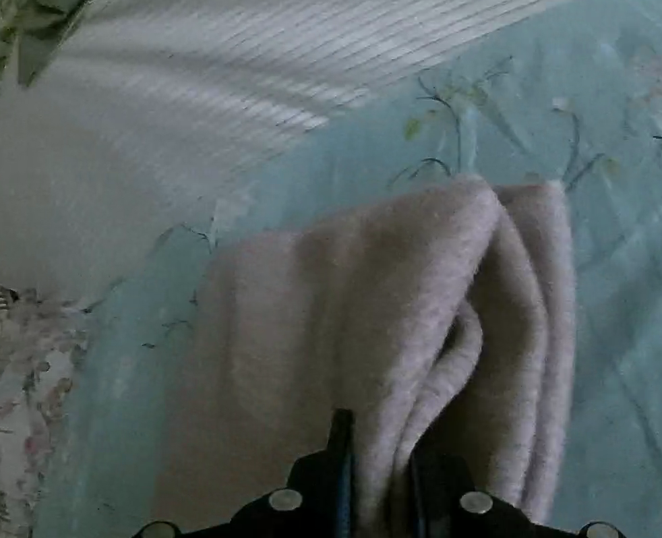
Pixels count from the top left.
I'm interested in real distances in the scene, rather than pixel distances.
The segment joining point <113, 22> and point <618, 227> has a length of 45.1 cm.
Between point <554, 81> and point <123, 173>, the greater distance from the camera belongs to point <123, 173>.
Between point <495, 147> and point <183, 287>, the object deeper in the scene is point <183, 287>.
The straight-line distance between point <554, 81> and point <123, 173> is 44.6 cm.
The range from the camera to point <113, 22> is 32.4 cm.
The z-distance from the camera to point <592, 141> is 16.1 cm.
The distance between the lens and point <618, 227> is 13.4 cm.
